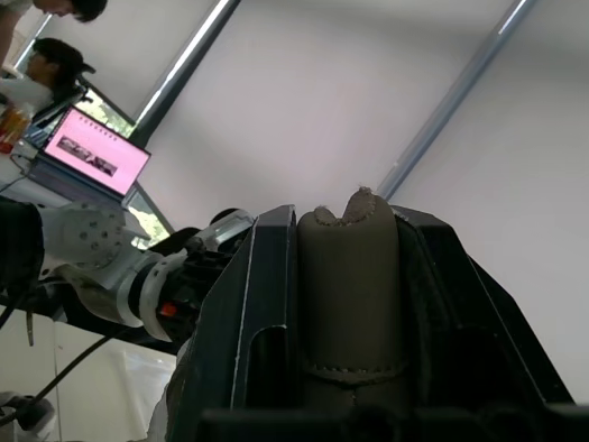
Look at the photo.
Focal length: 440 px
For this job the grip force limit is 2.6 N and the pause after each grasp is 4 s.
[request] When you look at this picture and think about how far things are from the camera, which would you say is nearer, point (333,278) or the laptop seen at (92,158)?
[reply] The closer one is point (333,278).
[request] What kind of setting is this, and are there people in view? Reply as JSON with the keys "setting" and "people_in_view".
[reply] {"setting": "indoor workspace", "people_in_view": true}
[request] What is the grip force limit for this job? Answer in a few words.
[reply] 2.6 N
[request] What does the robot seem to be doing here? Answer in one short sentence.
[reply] It seems to be holding a soft, stitched, grey-brown item in its gripper.
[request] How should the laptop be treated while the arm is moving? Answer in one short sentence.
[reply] Keep the arm well clear of its open screen so it isn't knocked or scratched.
